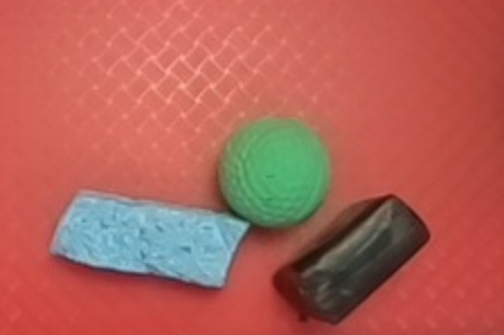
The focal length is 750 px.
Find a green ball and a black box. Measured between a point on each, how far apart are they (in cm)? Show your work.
Green ball: at (275, 171), depth: about 26.8 cm
Black box: at (352, 257), depth: about 24.8 cm
Difference across the image: about 3.7 cm
Depth difference = 26.8 - 24.8 = 2.0 cm
Distance = sqrt(difference across the image^2 + depth difference^2) = sqrt(3.7^2 + 2.0^2) = 4.2 cm
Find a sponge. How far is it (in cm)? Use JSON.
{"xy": [147, 239], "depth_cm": 27.5}
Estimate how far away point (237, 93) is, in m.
0.297
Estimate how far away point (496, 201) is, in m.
0.295
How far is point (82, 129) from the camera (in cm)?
29.5
